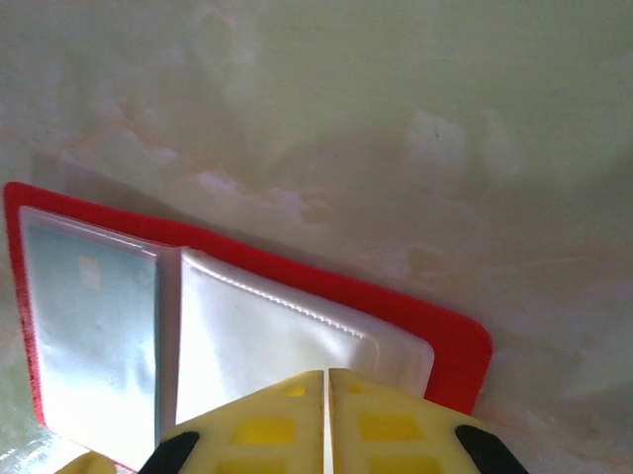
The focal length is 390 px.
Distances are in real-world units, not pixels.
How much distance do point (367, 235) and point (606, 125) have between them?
50mm

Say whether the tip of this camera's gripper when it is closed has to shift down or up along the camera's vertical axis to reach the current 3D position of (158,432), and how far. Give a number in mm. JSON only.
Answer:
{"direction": "down", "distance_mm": 31}

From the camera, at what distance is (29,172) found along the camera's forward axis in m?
0.146

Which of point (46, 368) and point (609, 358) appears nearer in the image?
point (609, 358)

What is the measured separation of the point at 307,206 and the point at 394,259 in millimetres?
25

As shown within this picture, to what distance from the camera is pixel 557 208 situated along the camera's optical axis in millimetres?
73

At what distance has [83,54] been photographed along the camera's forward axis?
119mm

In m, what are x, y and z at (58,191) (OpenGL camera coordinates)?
(-0.096, 0.017, -0.141)

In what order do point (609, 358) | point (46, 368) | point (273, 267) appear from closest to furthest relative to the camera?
point (609, 358) → point (273, 267) → point (46, 368)

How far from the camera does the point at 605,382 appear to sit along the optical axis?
76 mm

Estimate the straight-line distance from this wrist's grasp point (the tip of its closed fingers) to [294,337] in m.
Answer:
0.014

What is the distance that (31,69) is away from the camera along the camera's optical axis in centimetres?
13.2

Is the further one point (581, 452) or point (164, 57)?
point (164, 57)

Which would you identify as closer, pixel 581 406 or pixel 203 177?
pixel 581 406

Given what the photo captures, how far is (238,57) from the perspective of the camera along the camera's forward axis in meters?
0.095

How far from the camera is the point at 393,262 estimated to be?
0.090 metres

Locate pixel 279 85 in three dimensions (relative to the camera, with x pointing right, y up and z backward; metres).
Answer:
(-0.010, 0.037, -0.092)

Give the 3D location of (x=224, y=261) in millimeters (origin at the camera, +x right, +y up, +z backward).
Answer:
(-26, -7, -107)

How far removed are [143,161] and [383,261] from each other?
0.080 m

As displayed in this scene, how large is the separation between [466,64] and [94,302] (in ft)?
0.417

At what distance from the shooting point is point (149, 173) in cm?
11.8

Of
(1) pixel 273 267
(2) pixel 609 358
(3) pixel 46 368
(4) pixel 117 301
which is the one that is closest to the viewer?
(2) pixel 609 358

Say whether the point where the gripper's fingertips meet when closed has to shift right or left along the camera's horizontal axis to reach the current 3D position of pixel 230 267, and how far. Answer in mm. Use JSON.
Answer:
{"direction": "left", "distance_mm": 26}

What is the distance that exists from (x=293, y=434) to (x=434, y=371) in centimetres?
3.8

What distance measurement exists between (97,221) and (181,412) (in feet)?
0.220

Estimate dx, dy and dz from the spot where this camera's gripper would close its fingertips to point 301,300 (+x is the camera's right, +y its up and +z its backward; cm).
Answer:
(-0.6, 2.1, -0.2)

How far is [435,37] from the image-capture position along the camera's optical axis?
0.247ft
